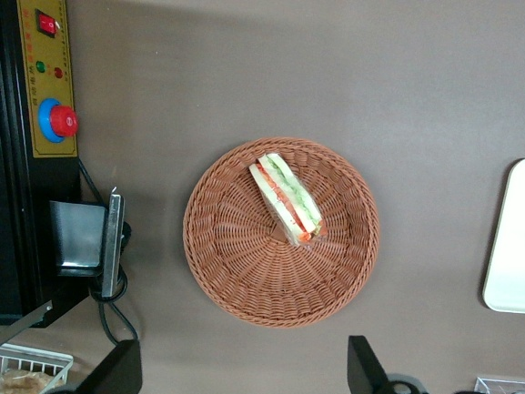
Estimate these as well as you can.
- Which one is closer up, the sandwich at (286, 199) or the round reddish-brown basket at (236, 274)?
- The sandwich.
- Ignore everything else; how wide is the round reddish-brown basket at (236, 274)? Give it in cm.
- About 29.0 centimetres.
